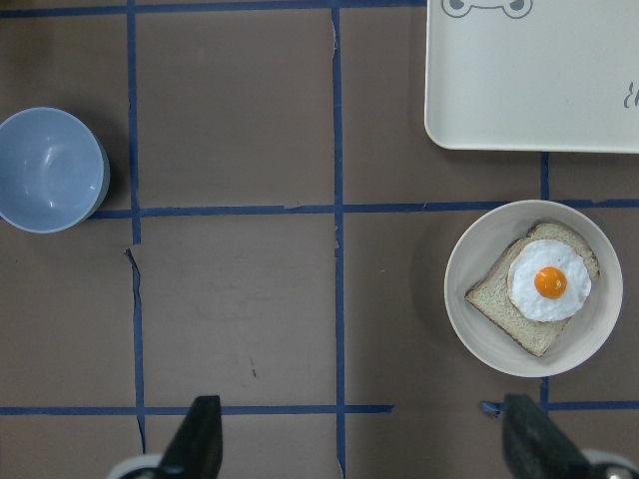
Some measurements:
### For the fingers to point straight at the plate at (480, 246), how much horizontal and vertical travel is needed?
6.5 inches right, 0.4 inches up

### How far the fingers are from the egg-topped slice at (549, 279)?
Roughly 16.6 inches

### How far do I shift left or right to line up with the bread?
8.8 inches right

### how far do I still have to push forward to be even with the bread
Roughly 13.9 inches

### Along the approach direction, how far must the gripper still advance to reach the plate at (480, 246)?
Roughly 14.8 inches

